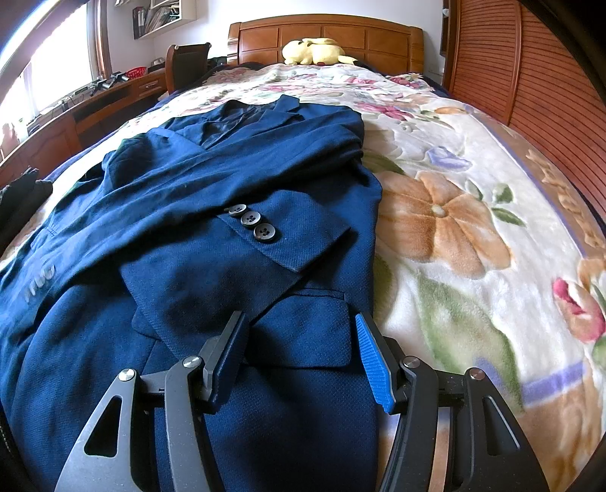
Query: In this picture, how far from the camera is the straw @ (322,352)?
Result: The camera can't see the straw from here.
Query: is the flowered blanket @ (474,228) further away than 0.1 m from cam
Reply YES or NO.
Result: YES
